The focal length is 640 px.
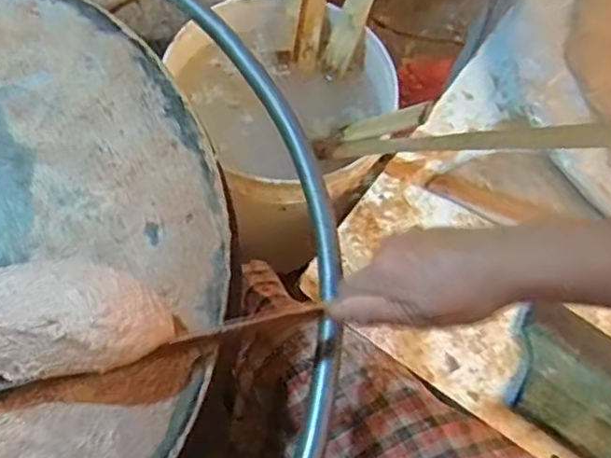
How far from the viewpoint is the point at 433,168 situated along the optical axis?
77.3cm

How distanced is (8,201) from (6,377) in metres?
0.147

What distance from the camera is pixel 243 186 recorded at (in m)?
0.736

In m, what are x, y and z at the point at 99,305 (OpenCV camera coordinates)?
(-0.130, 0.048, 0.382)

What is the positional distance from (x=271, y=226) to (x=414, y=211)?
0.527ft

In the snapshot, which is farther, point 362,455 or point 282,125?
point 282,125

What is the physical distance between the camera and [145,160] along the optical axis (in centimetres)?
50.4

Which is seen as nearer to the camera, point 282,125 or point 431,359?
point 282,125

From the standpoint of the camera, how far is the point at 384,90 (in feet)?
2.733

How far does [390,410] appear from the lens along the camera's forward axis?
540 mm

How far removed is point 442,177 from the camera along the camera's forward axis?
0.762 m

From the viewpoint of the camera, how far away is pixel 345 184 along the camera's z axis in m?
0.765

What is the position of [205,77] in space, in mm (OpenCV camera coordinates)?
(-133, -198, 833)

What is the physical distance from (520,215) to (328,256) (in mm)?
313

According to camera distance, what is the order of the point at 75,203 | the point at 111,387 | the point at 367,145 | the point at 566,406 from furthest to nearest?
the point at 367,145
the point at 566,406
the point at 75,203
the point at 111,387

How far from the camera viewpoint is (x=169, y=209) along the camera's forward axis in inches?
19.20

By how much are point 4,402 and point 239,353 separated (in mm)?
248

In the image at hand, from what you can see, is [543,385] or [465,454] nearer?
[465,454]

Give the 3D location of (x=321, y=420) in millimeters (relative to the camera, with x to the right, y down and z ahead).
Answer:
(9, 135, 455)

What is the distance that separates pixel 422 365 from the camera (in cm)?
65.5

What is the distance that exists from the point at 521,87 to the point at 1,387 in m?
0.665

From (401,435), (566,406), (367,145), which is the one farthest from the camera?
(367,145)

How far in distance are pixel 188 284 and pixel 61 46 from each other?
25.8cm
